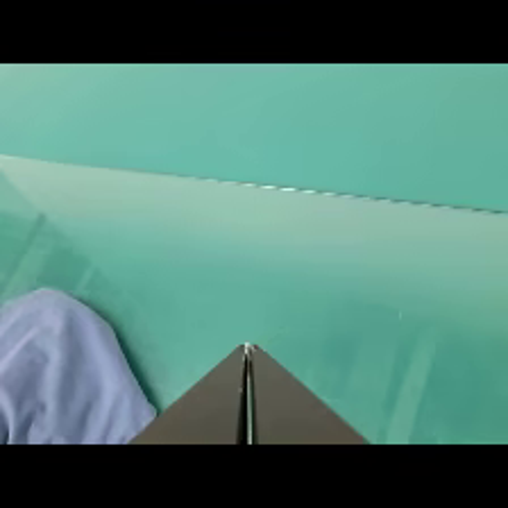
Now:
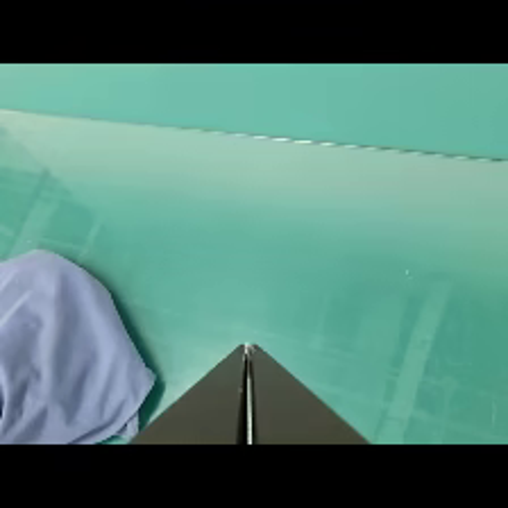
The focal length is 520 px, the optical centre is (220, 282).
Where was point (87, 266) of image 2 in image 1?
[92, 305]
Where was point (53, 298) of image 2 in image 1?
[59, 334]
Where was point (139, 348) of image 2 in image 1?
[141, 384]
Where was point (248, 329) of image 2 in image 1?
hidden
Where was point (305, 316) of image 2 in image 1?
[301, 354]
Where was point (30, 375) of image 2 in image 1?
[36, 407]
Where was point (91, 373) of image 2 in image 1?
[95, 407]
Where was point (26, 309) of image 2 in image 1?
[32, 345]
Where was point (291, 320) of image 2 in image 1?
[288, 358]
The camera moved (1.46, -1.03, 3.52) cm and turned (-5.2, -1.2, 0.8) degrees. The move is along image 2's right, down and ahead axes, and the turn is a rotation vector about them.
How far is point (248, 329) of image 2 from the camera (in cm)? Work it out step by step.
Same point in image 1: hidden, so can't triangulate
Depth ≈ 59.0 cm
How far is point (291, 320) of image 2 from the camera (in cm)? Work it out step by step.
Same point in image 1: (288, 358)
Lens distortion: small
Without the rotation = (288, 358) rotated by (5.2, 1.2, -0.8) degrees = (299, 309)
Parallax in y = 309 − 320 = -11 px
Pixels from centre = 309 − 282 = 27 px
Depth = (focal length × move down − pixels from centre × move ahead) ÷ parallax = (520 × (-1.03) − 27 × 3.52) ÷ (-11) = (-535.6 − 95.04) ÷ (-11) = -630.64 ÷ (-11) = 57.3 cm
